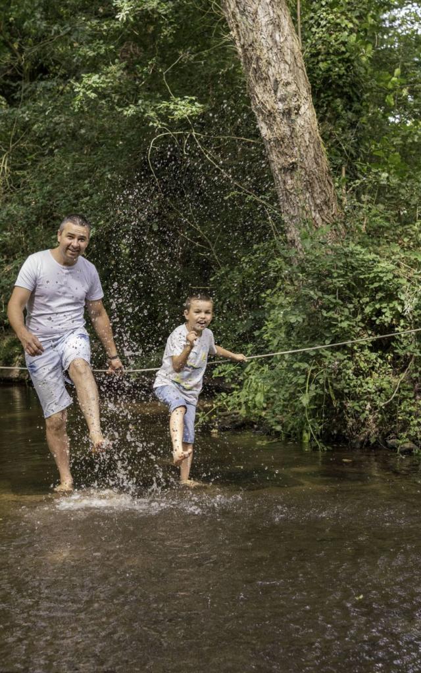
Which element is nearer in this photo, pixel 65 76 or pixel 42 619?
pixel 42 619

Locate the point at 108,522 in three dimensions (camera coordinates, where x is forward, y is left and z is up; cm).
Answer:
(500, 64, -116)

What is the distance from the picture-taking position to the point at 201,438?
28.6 feet

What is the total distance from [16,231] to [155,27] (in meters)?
4.36

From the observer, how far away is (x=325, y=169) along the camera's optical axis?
8.73 metres

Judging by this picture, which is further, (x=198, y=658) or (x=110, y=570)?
(x=110, y=570)

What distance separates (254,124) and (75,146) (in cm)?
395

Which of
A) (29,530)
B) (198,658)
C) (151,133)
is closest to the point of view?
(198,658)

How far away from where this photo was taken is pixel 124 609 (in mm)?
3520

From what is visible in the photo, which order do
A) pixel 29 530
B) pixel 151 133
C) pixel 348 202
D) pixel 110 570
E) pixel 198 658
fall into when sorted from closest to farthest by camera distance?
pixel 198 658, pixel 110 570, pixel 29 530, pixel 348 202, pixel 151 133

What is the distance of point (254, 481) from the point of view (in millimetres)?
6230

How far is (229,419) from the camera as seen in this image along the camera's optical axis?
31.3 feet

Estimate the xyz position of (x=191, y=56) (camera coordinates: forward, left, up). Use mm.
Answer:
(12523, 294, 4392)

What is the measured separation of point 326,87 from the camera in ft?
34.3

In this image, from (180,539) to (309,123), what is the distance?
18.4 ft

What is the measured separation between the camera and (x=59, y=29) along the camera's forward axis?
13.5 m

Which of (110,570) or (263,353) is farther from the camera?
(263,353)

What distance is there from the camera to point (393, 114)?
48.4 ft

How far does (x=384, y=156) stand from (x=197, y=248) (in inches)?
125

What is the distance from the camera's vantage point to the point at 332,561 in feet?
13.6

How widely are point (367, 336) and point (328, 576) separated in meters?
3.80

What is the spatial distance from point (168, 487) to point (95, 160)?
838 centimetres

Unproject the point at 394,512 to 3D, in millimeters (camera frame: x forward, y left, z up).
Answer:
(5047, -1160, -1114)
